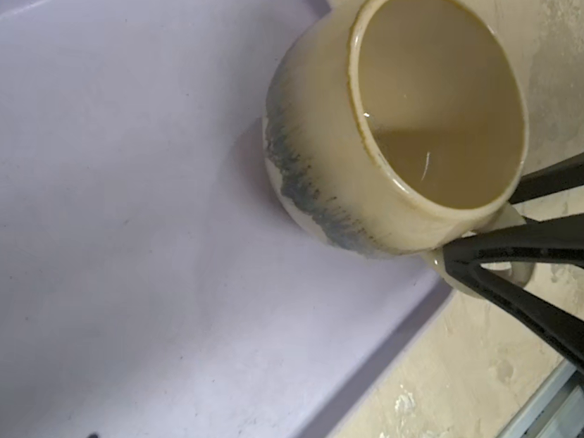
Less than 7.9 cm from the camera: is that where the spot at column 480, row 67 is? no
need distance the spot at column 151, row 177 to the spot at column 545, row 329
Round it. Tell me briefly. Somewhere around 17 cm.
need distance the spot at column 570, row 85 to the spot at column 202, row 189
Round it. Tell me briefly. Best guess: 29 cm.
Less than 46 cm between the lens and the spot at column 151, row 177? yes
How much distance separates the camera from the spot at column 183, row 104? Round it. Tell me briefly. About 22 cm.
